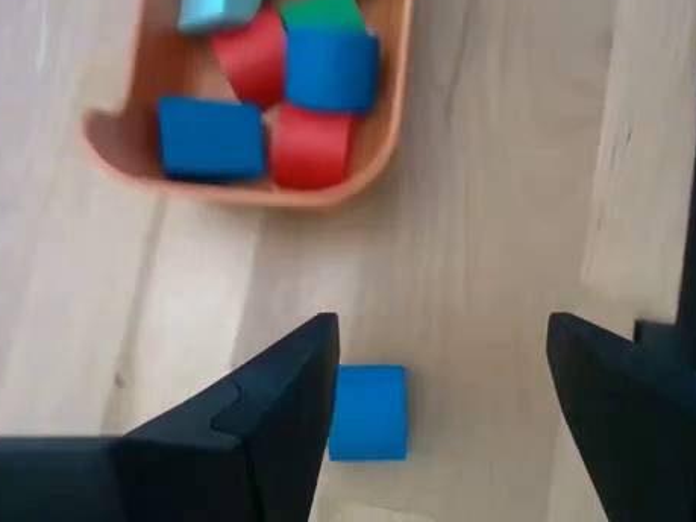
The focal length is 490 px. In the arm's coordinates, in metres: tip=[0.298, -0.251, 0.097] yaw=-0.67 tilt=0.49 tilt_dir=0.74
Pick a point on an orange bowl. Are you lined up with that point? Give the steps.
Orange bowl: pixel (361, 181)
Where the gripper would land: (397, 330)
Gap right in the image ≈ -0.016 m
Gap up in the image ≈ 0.050 m
Image right, in the arm's axes = (cos(yaw), sin(yaw)) = (cos(-0.67), sin(-0.67)) = (0.784, -0.621)
Image up, in the arm's axes = (-sin(yaw), cos(yaw)) = (0.621, 0.784)
Move = gap right * image right + gap up * image up = -0.016 * (0.784, -0.621) + 0.050 * (0.621, 0.784) = (0.019, 0.049) m
Goal = tip + move = (0.298, -0.251) + (0.019, 0.049) = (0.317, -0.202) m
Distance to move = sqrt(0.019^2 + 0.049^2) = 0.053 m
Lined up (within 0.02 m)? 0.053 >= 0.02, so no
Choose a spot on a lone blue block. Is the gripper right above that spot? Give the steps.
Lone blue block: pixel (367, 410)
Where the gripper would land: (397, 330)
Gap right in the image ≈ -0.013 m
Gap up in the image ≈ -0.031 m
Image right, in the arm's axes = (cos(yaw), sin(yaw)) = (cos(-0.67), sin(-0.67)) = (0.784, -0.621)
Image up, in the arm's axes = (-sin(yaw), cos(yaw)) = (0.621, 0.784)
Move = gap right * image right + gap up * image up = -0.013 * (0.784, -0.621) + (-0.031) * (0.621, 0.784) = (-0.029, -0.016) m
Goal = tip + move = (0.298, -0.251) + (-0.029, -0.016) = (0.269, -0.267) m
Distance to move = sqrt((-0.029)^2 + (-0.016)^2) = 0.033 m
Lined up (within 0.02 m)? 0.033 >= 0.02, so no
